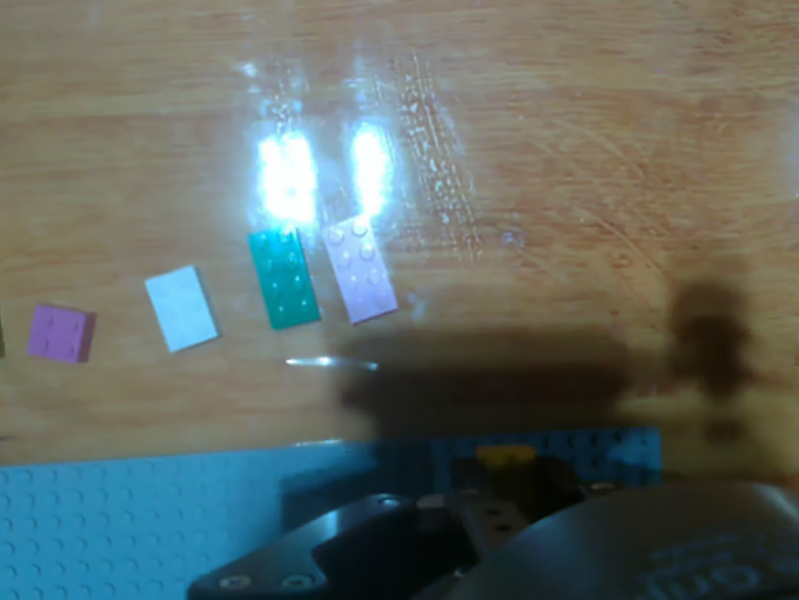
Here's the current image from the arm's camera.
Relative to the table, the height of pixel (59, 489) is zero centimetres.
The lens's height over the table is twenty-five centimetres.
